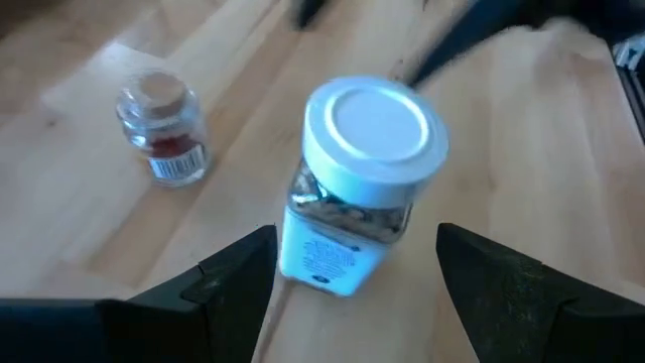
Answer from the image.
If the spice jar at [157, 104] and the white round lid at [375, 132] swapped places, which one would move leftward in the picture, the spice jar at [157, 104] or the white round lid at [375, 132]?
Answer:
The white round lid
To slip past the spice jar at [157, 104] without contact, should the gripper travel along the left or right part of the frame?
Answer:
Right
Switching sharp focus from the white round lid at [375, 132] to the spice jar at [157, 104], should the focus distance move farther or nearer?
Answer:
Farther
